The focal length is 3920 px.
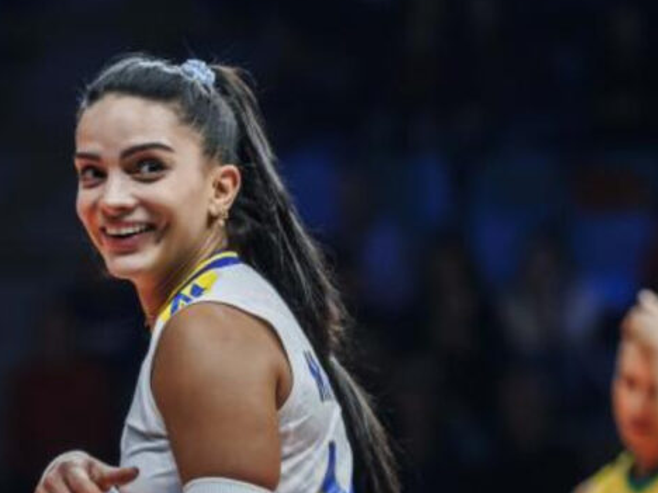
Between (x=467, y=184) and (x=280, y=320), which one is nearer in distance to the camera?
(x=280, y=320)

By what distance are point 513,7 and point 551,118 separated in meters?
0.99

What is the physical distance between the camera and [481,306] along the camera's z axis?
645 inches

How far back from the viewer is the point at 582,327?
54.9 ft

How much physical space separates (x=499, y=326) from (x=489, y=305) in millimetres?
113

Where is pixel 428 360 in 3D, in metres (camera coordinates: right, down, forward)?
(0.40, 0.46, 15.97)

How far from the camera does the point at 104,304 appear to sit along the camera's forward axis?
17.3 m

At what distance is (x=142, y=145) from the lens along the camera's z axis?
5554 millimetres

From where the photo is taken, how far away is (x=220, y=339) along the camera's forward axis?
5228 mm

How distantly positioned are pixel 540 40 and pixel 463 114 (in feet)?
3.15

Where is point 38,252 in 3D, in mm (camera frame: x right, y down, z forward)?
(-1509, 29, 20356)

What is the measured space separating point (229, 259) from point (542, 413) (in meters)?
9.69

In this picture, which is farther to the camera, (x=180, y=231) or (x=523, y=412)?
(x=523, y=412)

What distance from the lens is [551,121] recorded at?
19367 mm

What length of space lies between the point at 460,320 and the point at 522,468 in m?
1.35

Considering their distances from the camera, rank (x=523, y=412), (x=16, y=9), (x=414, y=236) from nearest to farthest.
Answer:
1. (x=523, y=412)
2. (x=414, y=236)
3. (x=16, y=9)

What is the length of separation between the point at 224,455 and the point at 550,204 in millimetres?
13317

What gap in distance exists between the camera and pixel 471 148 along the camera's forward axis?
18683 mm

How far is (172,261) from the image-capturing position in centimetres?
567

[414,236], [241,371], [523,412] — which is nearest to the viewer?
[241,371]

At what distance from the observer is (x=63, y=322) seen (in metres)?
16.1

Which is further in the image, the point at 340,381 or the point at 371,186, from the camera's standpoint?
the point at 371,186

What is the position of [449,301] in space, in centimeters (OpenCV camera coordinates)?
(50, 23, 1641)
